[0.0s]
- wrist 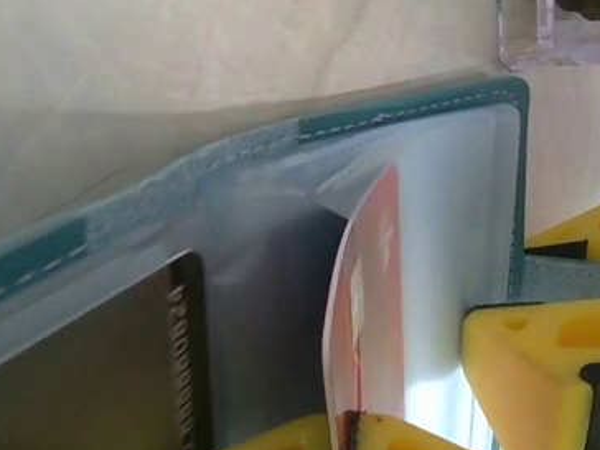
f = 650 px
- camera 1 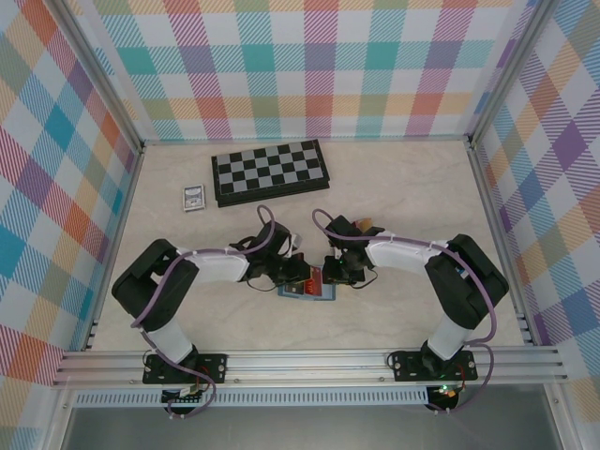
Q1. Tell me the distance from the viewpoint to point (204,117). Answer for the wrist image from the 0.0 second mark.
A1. The camera is 88 mm from point (204,117).

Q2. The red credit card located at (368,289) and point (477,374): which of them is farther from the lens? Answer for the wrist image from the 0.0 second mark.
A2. The farther one is point (477,374).

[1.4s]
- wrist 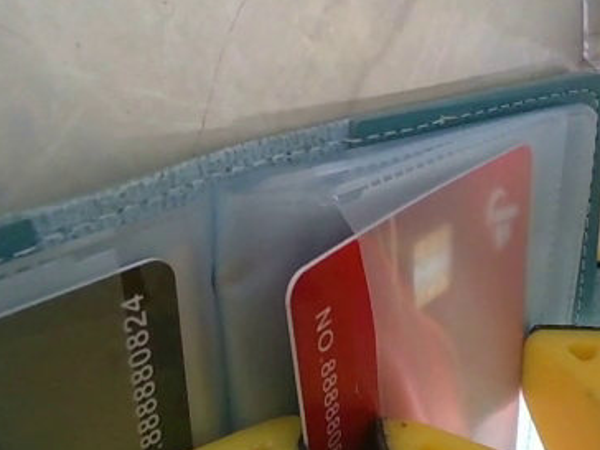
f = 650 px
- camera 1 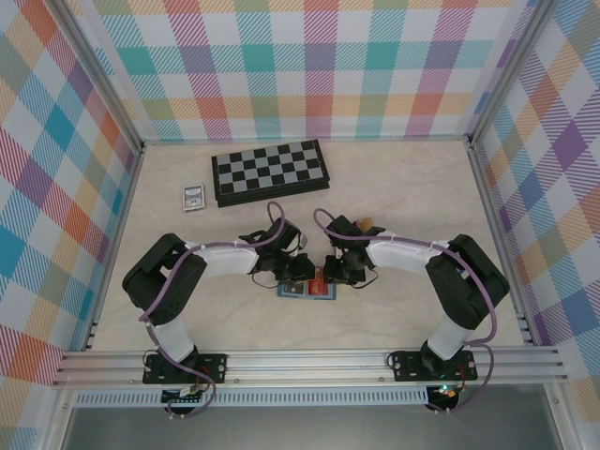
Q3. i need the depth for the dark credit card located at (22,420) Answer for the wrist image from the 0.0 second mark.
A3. It's about 75 mm away.

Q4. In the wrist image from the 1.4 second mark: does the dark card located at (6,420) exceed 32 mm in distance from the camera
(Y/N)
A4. Y.

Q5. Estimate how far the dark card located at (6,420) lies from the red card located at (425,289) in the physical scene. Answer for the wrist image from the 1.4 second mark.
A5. They're about 55 mm apart.

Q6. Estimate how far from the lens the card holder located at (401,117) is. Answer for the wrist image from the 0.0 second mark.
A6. Maybe 109 mm.

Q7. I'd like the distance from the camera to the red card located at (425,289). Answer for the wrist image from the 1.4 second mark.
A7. Close to 93 mm.

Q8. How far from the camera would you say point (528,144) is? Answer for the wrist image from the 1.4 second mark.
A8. Roughly 101 mm from the viewpoint.

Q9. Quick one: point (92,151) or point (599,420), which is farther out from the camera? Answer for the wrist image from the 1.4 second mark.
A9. point (599,420)

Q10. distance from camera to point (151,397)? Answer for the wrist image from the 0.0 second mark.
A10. About 87 mm.

